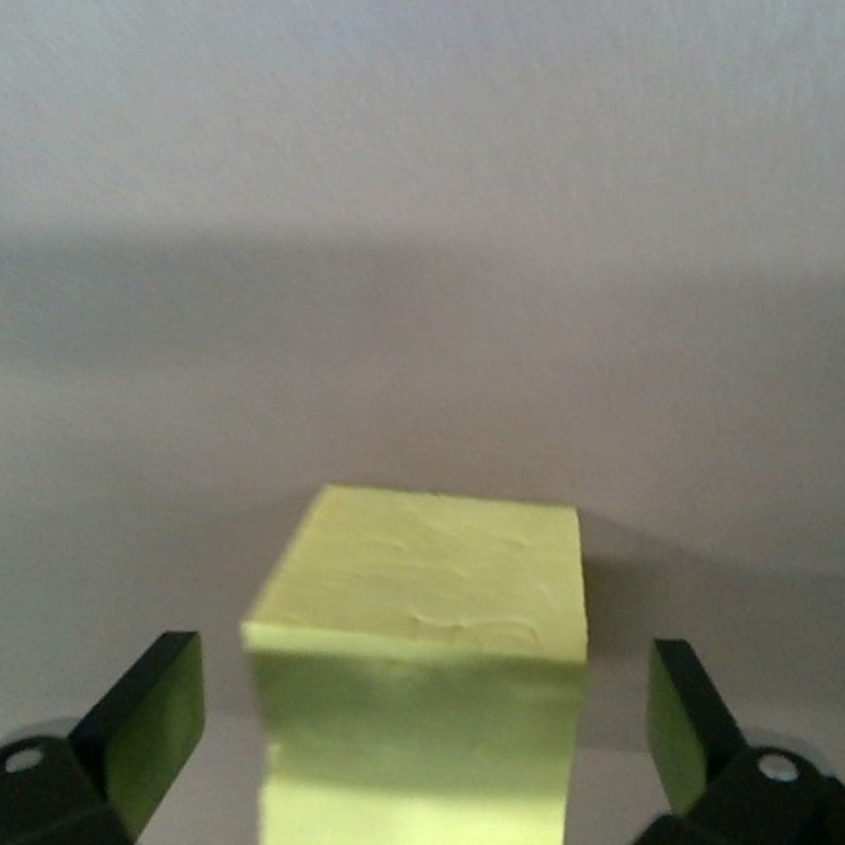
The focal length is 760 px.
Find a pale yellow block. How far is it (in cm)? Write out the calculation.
Pixel: (414, 636)
Edges: (255, 669), (583, 669)
Size in pixels = 583 - 255 = 328 px
Physical size ≈ 6.0 cm
Distance = focal length * physical size / size in pixels = 760 * 6.0 / 328 = 13.9 cm
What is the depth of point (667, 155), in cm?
15.9
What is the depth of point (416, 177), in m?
0.165
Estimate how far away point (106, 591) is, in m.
0.208
